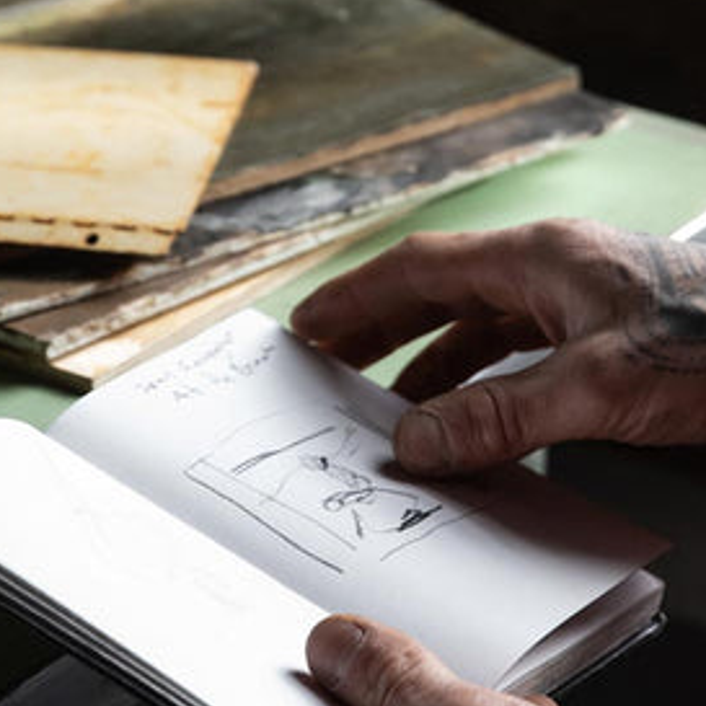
1. What depth does the camera see the white page at pixel (347, 497) at in meters?
0.923m or so.
